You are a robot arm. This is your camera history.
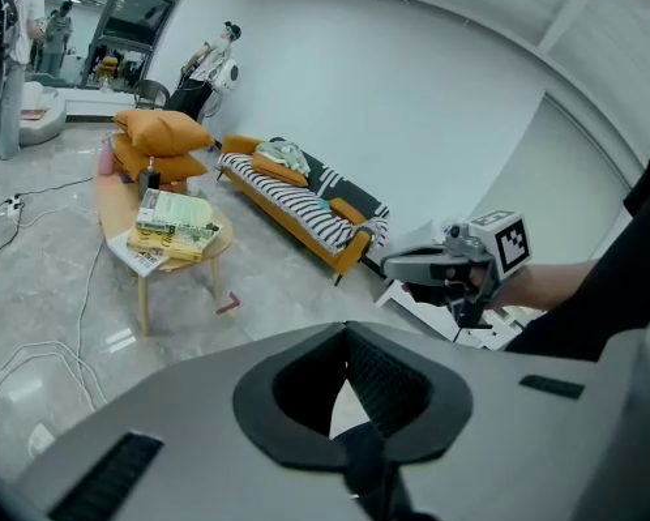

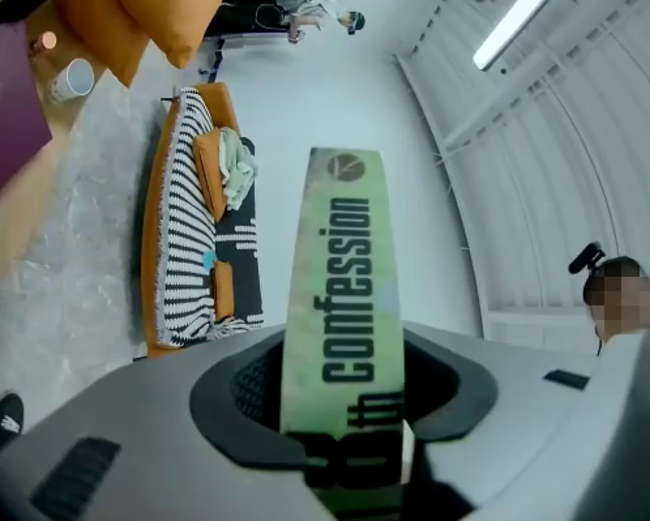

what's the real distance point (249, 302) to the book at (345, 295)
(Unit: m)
approx 1.47 m
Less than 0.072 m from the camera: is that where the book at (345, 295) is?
No
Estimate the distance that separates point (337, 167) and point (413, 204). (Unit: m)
It comes to 1.99 m.
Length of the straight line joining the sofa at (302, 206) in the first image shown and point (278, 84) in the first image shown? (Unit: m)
It comes to 1.80 m.
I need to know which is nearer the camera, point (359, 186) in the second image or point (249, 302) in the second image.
Looks like point (359, 186) in the second image.
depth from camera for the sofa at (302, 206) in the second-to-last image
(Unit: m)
The camera is 1.53 m from the sofa at (302, 206) in the second-to-last image.
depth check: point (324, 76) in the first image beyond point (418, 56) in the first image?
Yes
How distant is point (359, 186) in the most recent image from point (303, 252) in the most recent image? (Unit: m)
approx 0.05 m
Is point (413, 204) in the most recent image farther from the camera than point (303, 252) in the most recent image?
Yes
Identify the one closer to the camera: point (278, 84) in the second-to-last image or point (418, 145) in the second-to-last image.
Point (418, 145) in the second-to-last image is closer to the camera.
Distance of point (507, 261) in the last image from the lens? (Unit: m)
Depth: 1.47 m.
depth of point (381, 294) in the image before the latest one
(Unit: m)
Point (381, 294) in the image before the latest one sits about 1.83 m away.
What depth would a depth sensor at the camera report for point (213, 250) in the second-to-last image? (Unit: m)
About 0.69 m.
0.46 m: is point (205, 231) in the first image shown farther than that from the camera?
Yes
